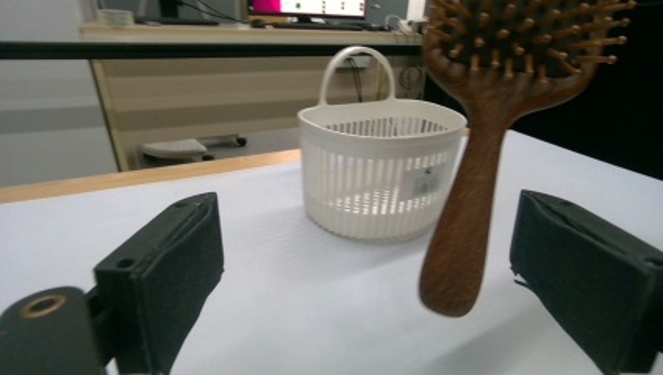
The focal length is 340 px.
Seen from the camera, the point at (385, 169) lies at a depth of 0.272 m.
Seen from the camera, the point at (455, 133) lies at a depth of 0.288 m.
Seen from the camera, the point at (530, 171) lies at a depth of 0.469 m.
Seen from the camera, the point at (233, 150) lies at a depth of 2.038 m.
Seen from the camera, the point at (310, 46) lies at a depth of 1.133 m.
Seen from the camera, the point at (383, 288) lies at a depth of 0.257 m.
